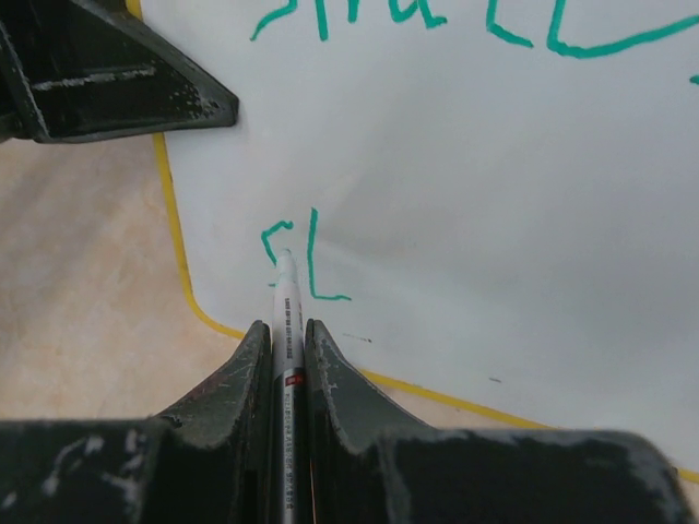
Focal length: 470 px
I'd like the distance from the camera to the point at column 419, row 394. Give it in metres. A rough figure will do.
0.26 m
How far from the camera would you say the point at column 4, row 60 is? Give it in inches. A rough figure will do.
7 in
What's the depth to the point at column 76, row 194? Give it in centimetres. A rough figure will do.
36 cm
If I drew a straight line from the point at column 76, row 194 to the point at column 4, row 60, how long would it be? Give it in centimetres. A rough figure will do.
21 cm
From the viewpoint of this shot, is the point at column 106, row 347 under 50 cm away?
yes
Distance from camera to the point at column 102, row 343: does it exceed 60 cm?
no
